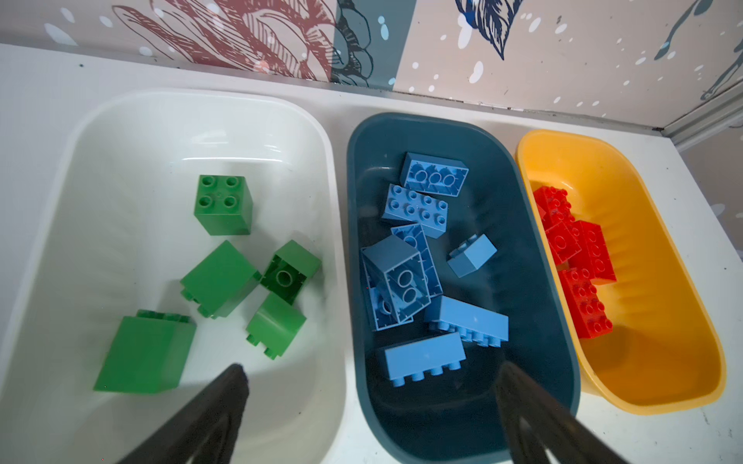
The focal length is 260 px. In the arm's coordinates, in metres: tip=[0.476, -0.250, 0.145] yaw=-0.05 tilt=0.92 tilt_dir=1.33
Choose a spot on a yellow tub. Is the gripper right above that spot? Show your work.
Yellow tub: pixel (663, 321)
Where the gripper would land: (339, 369)
Error right in the image ~ 0.329 m
Error up in the image ~ 0.033 m
Image right, in the arm's axes = (cos(yaw), sin(yaw)) = (cos(-0.05), sin(-0.05)) = (0.999, -0.050)
Image up, in the arm's axes = (-sin(yaw), cos(yaw)) = (0.050, 0.999)
Move = error right * image right + error up * image up = 0.329 * (0.999, -0.050) + 0.033 * (0.050, 0.999) = (0.330, 0.017) m
Target = tip + move = (0.476, -0.250) + (0.330, 0.017) = (0.806, -0.233) m
Length of the move = sqrt(0.330**2 + 0.017**2) = 0.330 m
Lined up (within 0.02 m)? 0.330 >= 0.02, so no
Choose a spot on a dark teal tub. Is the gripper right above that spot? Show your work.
Dark teal tub: pixel (523, 281)
Where the gripper would land: (339, 369)
Error right in the image ~ 0.161 m
Error up in the image ~ 0.061 m
Image right, in the arm's axes = (cos(yaw), sin(yaw)) = (cos(-0.05), sin(-0.05)) = (0.999, -0.050)
Image up, in the arm's axes = (-sin(yaw), cos(yaw)) = (0.050, 0.999)
Move = error right * image right + error up * image up = 0.161 * (0.999, -0.050) + 0.061 * (0.050, 0.999) = (0.164, 0.053) m
Target = tip + move = (0.476, -0.250) + (0.164, 0.053) = (0.640, -0.197) m
Length of the move = sqrt(0.164**2 + 0.053**2) = 0.172 m
Lined up (within 0.02 m)? 0.172 >= 0.02, so no
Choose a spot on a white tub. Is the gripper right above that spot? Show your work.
White tub: pixel (140, 161)
Where the gripper would land: (339, 369)
Error right in the image ~ -0.154 m
Error up in the image ~ 0.132 m
Image right, in the arm's axes = (cos(yaw), sin(yaw)) = (cos(-0.05), sin(-0.05)) = (0.999, -0.050)
Image up, in the arm's axes = (-sin(yaw), cos(yaw)) = (0.050, 0.999)
Move = error right * image right + error up * image up = -0.154 * (0.999, -0.050) + 0.132 * (0.050, 0.999) = (-0.147, 0.140) m
Target = tip + move = (0.476, -0.250) + (-0.147, 0.140) = (0.329, -0.110) m
Length of the move = sqrt((-0.147)**2 + 0.140**2) = 0.203 m
Lined up (within 0.02 m)? 0.203 >= 0.02, so no
